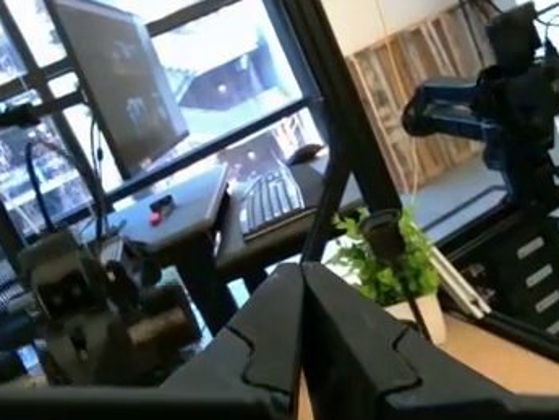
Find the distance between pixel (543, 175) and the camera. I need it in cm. Close to 77.2 cm.
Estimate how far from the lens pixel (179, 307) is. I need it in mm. 472 mm from the camera.
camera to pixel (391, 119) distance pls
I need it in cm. Its depth is about 353.4 cm.
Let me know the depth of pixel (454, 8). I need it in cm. Around 354.6 cm.
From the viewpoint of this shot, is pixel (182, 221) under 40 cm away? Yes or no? no
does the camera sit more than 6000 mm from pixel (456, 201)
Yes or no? no
